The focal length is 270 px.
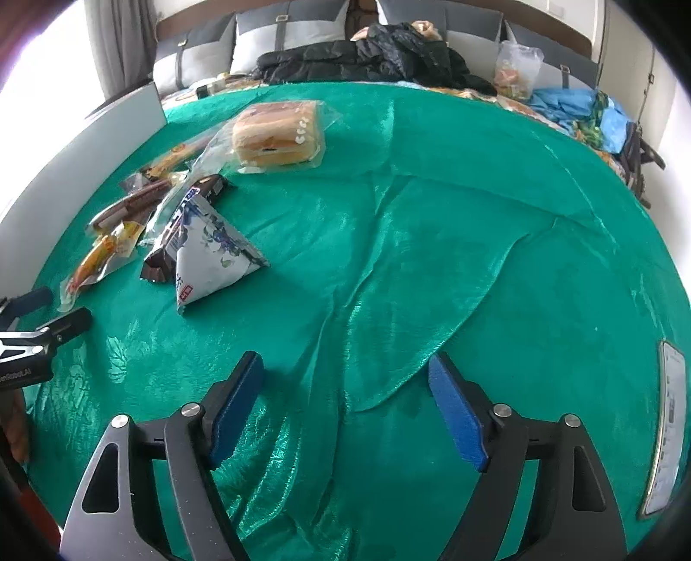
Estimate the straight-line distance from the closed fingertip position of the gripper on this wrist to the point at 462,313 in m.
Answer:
0.067

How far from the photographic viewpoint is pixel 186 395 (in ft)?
0.361

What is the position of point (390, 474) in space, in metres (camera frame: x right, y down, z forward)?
(0.021, 0.080, 0.090)

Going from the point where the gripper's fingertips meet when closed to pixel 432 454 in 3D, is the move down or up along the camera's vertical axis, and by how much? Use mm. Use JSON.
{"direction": "down", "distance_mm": 37}

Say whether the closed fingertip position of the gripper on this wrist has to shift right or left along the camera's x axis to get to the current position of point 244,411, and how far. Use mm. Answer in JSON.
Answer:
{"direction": "left", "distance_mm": 38}

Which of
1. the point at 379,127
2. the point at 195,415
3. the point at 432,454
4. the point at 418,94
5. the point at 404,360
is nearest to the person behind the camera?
the point at 195,415

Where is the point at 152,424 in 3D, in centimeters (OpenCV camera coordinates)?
(-6.2, 4.6, 6.2)

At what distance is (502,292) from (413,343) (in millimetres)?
66

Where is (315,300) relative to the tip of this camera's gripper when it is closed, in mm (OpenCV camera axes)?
(-15, -28, 10)

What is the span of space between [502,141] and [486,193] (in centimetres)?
15.8

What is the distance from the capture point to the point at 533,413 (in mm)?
97

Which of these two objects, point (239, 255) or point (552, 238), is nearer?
point (239, 255)

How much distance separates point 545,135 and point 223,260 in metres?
0.525

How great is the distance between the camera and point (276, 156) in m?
0.185

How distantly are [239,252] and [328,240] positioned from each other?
0.055 metres

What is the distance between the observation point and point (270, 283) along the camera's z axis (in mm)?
147

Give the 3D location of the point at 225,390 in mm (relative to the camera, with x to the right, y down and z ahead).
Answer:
(-40, 36, 81)

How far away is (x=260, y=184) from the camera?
203mm

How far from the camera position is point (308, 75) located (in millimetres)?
659

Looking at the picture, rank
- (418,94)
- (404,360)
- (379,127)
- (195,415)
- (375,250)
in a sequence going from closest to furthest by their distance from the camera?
(195,415) → (404,360) → (375,250) → (379,127) → (418,94)

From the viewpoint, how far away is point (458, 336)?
12.4 cm

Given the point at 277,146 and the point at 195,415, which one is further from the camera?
the point at 277,146

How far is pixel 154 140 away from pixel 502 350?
1.763 ft

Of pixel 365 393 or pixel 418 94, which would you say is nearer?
pixel 365 393

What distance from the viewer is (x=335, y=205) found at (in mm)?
182

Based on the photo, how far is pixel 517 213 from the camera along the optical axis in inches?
6.98

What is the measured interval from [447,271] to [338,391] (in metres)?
0.091
